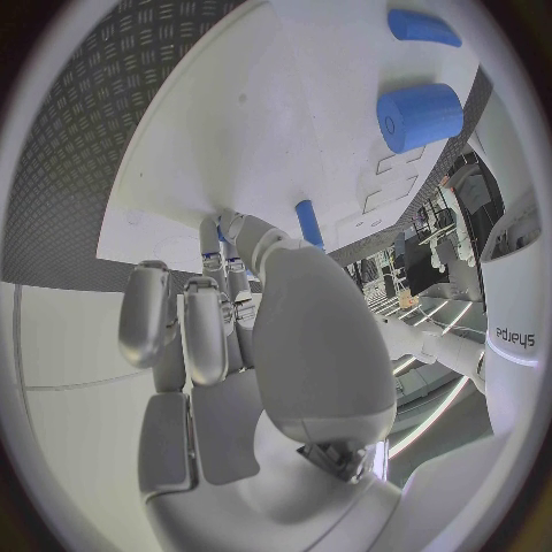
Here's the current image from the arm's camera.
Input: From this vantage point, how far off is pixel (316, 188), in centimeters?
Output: 13.9cm from the camera.
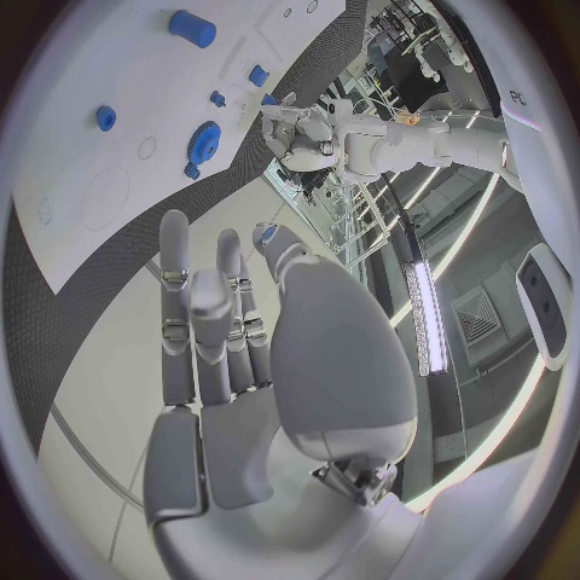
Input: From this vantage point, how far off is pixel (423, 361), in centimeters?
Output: 40.8cm from the camera.
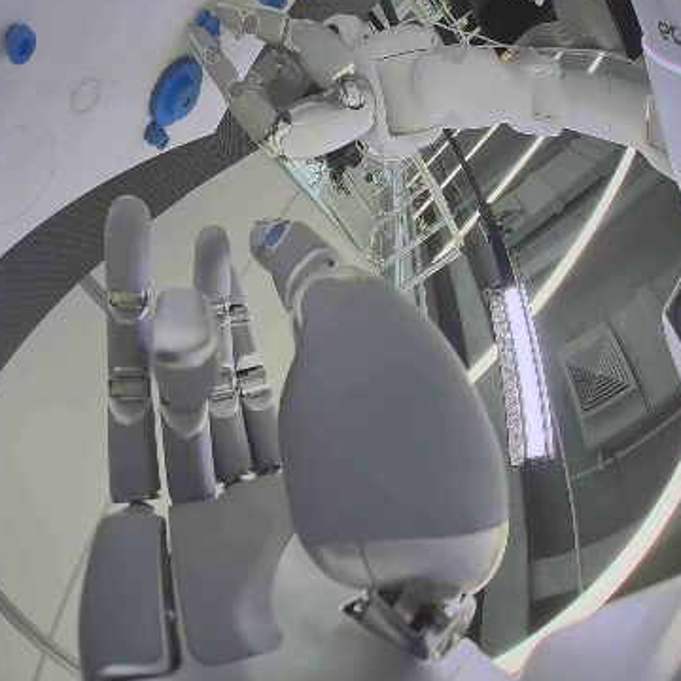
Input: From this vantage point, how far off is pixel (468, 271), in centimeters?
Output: 242.6cm from the camera.
